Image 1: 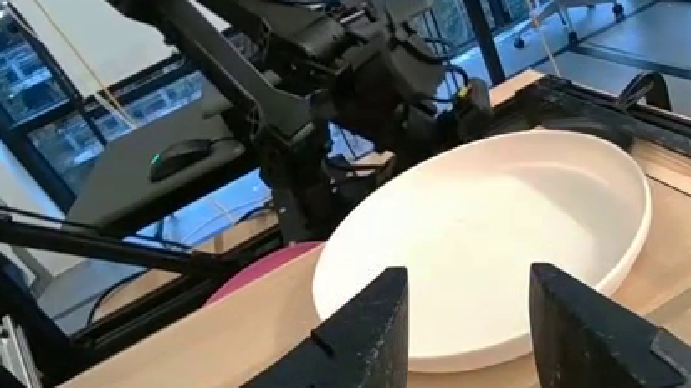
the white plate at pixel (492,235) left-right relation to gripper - Right.
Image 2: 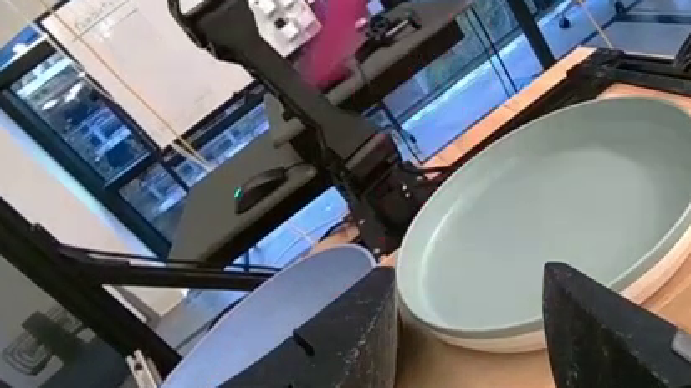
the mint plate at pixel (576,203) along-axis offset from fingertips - 197 millimetres.
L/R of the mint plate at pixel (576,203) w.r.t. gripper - Right.
